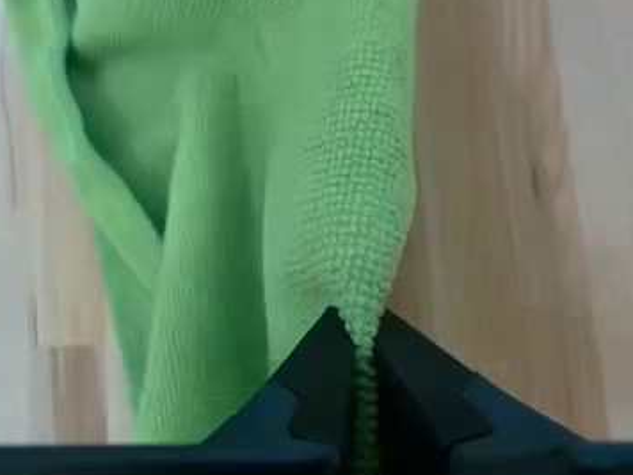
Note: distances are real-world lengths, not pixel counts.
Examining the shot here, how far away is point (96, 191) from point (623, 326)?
17.9 centimetres

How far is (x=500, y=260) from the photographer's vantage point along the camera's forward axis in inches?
6.79

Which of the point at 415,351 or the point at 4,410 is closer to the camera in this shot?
the point at 415,351

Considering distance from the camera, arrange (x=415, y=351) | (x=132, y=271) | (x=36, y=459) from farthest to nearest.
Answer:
(x=132, y=271), (x=415, y=351), (x=36, y=459)

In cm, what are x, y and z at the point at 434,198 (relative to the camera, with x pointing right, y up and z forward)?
(3.7, 1.2, 18.2)

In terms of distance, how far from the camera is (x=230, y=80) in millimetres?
199

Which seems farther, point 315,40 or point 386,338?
point 315,40

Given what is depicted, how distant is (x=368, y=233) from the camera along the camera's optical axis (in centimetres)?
10.5

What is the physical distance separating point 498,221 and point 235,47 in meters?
0.106

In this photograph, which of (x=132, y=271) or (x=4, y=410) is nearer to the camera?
(x=132, y=271)

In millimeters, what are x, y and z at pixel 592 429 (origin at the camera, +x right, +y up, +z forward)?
(75, -52, 159)

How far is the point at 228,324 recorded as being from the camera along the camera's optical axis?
0.564 feet

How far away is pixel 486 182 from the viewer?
0.578 ft

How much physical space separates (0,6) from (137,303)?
0.175m

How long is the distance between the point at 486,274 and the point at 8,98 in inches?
8.99

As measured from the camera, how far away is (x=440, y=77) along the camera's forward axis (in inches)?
7.28

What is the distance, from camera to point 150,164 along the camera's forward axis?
0.697ft

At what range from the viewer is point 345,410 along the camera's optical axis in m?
0.067

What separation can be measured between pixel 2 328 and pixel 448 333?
19.4 cm

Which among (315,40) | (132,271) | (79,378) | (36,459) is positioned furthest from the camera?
(79,378)

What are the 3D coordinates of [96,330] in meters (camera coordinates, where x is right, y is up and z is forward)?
(-0.088, -0.037, 0.229)

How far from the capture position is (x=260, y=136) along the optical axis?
0.192 metres
